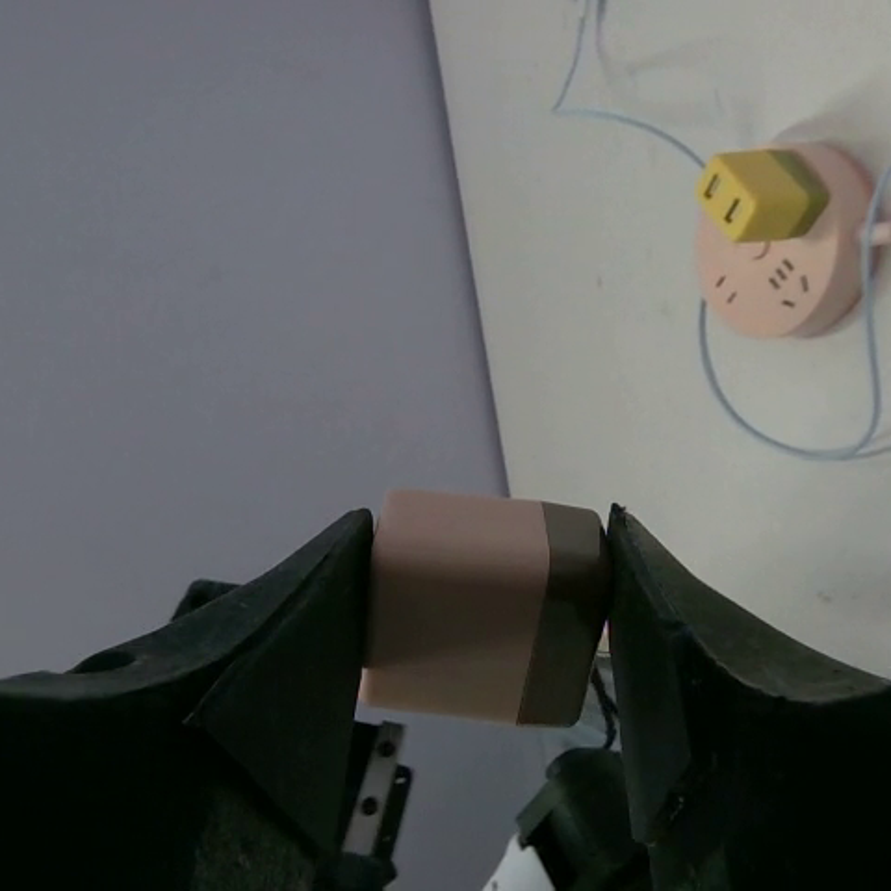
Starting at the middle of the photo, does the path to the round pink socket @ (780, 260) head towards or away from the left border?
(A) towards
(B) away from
B
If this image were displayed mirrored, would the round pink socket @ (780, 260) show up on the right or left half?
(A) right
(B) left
B
